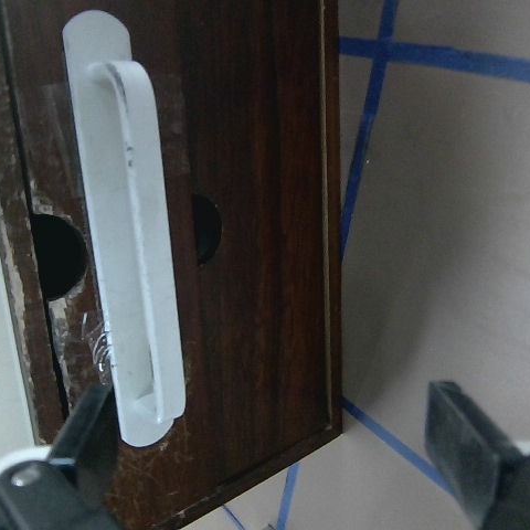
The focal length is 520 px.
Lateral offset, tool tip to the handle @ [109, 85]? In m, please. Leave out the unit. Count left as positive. 0.064
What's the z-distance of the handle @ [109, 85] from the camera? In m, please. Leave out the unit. 0.212
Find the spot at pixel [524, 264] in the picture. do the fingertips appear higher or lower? lower
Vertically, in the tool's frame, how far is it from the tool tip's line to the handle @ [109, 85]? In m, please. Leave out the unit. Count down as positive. -0.098
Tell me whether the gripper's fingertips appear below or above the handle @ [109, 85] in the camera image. below
